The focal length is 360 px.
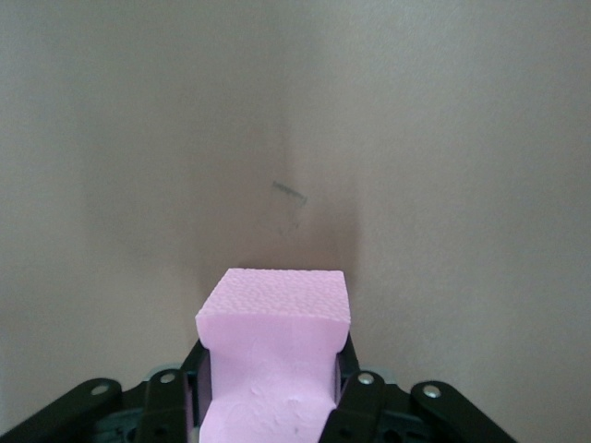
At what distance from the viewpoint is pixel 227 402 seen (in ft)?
0.458

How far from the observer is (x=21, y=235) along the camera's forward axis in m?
0.199

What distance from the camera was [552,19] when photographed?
171 mm

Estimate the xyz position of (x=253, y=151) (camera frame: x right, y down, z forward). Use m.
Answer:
(-0.023, -0.038, 0.186)

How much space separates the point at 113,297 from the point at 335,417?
0.158 metres

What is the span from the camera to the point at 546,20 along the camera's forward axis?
0.171 metres

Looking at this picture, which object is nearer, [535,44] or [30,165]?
[535,44]

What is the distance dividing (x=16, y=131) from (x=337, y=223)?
18.1 centimetres

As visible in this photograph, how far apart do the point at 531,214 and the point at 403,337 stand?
9.1 cm

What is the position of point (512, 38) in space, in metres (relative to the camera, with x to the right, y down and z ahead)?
(0.104, -0.091, 0.173)

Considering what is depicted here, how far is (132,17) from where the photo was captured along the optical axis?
0.600ft

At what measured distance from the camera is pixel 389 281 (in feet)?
0.619

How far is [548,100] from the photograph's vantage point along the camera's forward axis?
175 mm

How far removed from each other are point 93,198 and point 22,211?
4.3cm

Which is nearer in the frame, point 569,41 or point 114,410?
point 114,410

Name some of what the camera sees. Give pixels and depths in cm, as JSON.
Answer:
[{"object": "pink block", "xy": [275, 354], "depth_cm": 13.6}]

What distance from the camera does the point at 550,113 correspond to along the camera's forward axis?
0.575 ft
